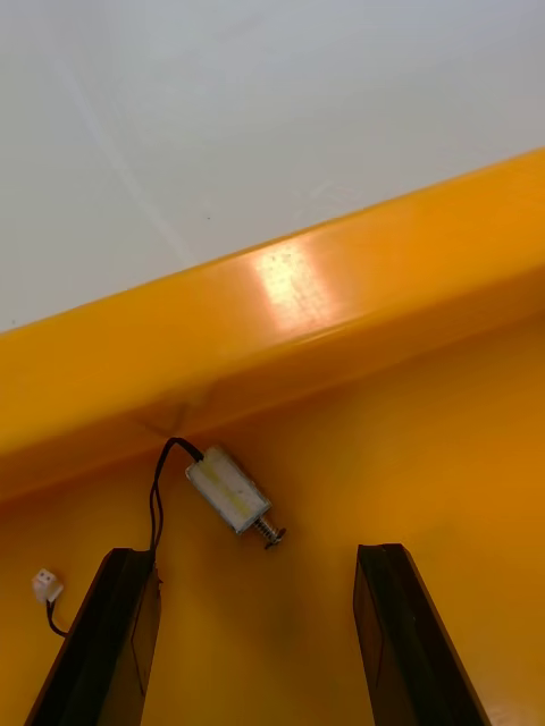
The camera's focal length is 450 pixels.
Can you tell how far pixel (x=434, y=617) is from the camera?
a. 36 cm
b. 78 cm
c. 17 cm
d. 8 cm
d
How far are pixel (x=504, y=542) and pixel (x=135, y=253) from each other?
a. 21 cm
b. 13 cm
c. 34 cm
b
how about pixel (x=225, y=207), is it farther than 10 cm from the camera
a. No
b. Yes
b
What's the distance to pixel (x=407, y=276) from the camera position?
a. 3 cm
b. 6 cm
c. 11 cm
b
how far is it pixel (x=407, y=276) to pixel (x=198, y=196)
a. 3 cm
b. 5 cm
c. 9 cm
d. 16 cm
c
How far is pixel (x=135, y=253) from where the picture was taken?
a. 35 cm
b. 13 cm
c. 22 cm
b
